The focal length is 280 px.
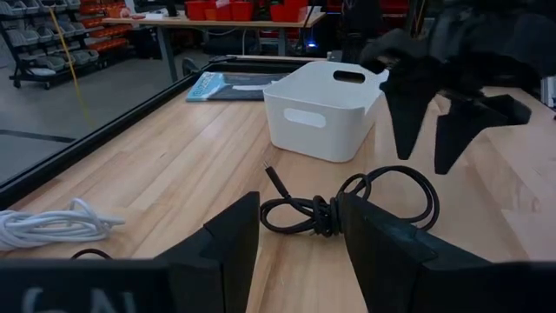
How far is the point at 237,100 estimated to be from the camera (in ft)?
1.910

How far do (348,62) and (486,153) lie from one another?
0.373 m

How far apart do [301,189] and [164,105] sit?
1.232ft

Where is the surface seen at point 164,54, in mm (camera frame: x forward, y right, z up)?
(3133, -1296, 1177)

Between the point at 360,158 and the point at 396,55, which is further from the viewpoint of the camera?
the point at 360,158

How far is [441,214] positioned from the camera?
298 millimetres

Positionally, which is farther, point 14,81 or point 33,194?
point 14,81

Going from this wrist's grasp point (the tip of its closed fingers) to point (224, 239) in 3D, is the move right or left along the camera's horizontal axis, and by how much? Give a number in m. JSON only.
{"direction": "left", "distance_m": 0.024}

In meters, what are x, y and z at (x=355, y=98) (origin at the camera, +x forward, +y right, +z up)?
(0.515, 0.138, 0.111)

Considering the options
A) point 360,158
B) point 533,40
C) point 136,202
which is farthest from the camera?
point 360,158

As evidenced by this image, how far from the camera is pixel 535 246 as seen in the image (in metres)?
0.261

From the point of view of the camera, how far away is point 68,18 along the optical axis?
366.8 centimetres

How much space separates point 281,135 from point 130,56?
16.737ft

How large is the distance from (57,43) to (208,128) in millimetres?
4378

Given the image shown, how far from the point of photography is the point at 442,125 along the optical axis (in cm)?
30.8

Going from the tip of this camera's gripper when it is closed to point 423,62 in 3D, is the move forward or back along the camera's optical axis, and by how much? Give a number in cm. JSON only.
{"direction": "forward", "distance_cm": 13.7}

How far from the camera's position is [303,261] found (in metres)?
0.250

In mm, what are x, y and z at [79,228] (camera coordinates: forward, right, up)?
(274, -198, -68)

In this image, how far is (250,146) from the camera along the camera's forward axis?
419 millimetres

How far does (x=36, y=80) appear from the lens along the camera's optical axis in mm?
3447

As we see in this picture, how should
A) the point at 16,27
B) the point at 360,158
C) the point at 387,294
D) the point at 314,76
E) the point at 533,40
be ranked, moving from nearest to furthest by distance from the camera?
the point at 387,294 → the point at 533,40 → the point at 360,158 → the point at 314,76 → the point at 16,27

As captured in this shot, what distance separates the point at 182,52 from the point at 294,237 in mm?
4516

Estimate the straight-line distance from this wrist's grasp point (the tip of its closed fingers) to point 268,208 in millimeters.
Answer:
172

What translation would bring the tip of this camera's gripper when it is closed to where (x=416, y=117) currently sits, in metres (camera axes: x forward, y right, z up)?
(0.156, 0.119, 0.059)

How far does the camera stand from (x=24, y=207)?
1.018ft

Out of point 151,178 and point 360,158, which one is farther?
point 360,158

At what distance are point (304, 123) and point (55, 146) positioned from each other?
262.6 cm
